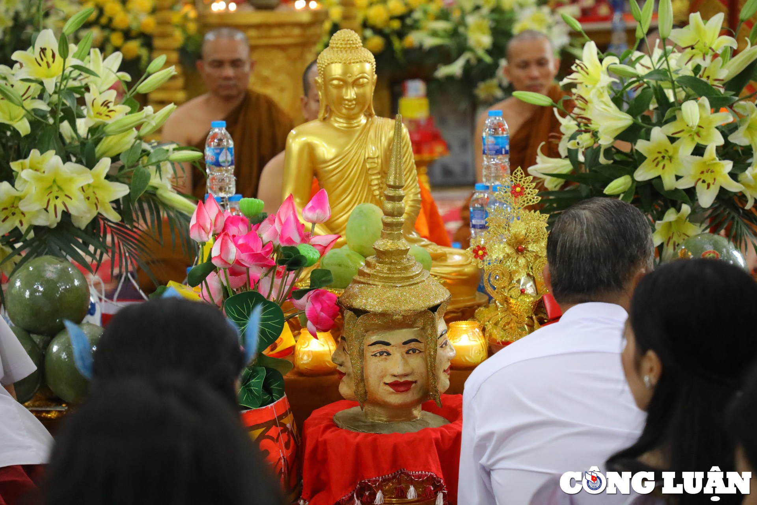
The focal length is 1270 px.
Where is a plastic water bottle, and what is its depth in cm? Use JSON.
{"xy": [220, 161], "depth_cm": 317.2}
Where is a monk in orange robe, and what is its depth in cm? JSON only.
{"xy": [195, 126], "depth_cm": 454.4}
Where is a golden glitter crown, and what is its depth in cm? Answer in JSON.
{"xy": [393, 285], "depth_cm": 228.8}
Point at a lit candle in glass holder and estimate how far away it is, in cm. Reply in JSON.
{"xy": [467, 344], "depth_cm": 258.9}
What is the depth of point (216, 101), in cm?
458.1
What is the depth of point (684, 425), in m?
1.657
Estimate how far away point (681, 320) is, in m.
1.661
